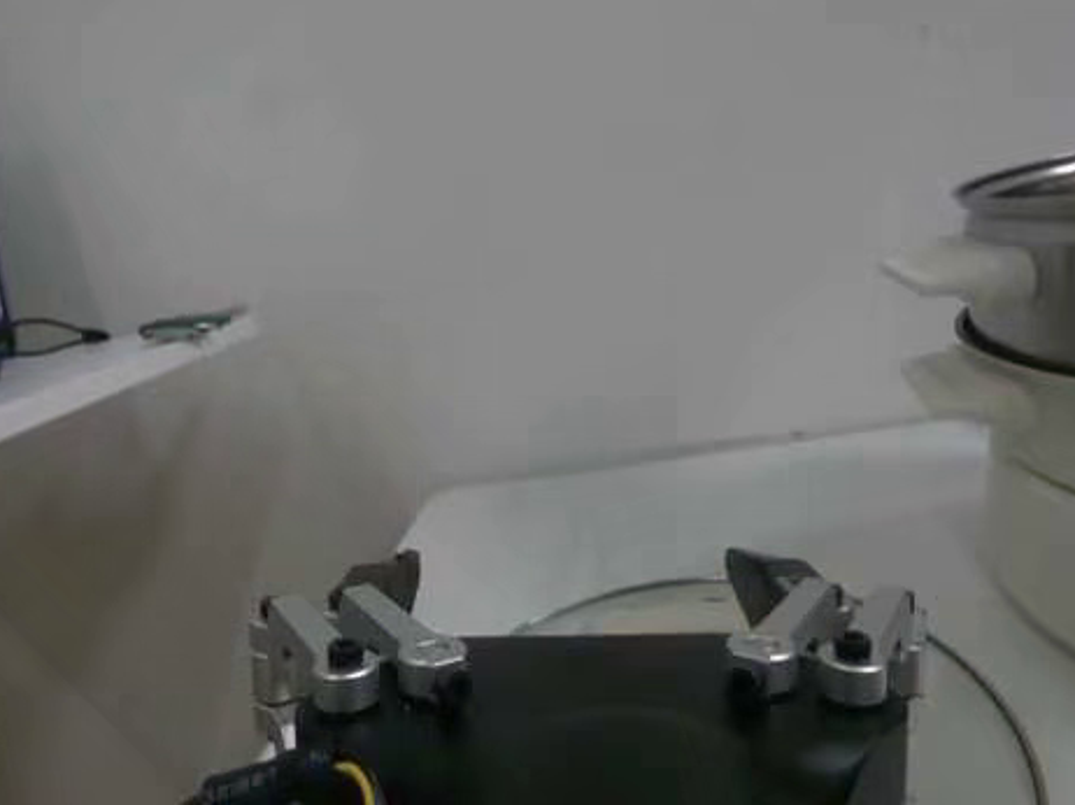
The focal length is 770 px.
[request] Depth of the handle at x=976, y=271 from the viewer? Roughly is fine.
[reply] Approx. 33 centimeters.
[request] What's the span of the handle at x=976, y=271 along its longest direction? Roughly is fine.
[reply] Approx. 7 centimeters.
